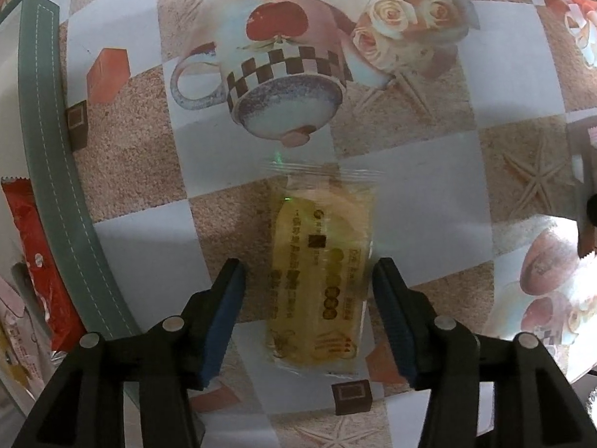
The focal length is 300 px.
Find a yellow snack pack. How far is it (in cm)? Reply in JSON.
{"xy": [317, 277], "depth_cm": 9.7}
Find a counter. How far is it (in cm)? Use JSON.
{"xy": [436, 170], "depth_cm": 9.8}
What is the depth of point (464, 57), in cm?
9.4
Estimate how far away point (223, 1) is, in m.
0.093
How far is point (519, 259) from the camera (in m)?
0.102
